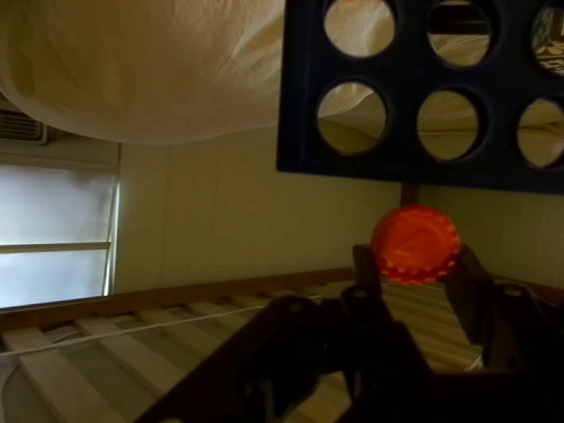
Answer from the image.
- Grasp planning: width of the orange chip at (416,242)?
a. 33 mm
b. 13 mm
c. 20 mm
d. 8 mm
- a
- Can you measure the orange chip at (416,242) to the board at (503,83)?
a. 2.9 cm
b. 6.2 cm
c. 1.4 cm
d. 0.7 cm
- b
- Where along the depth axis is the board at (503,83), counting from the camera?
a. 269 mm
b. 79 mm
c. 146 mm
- c
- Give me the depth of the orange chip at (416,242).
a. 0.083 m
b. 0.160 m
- b
